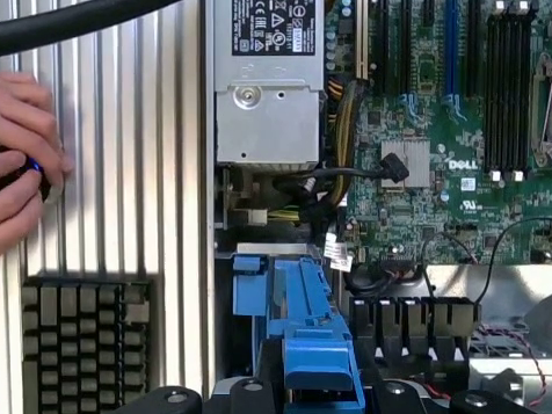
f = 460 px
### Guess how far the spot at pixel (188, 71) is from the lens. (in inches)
17.7 in

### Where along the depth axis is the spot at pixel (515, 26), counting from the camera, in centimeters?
41.6 cm

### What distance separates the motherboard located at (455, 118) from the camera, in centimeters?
42.4 cm

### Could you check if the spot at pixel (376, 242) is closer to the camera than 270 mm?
No

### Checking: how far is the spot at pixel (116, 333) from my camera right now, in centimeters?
42.4 cm

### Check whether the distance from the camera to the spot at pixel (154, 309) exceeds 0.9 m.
No

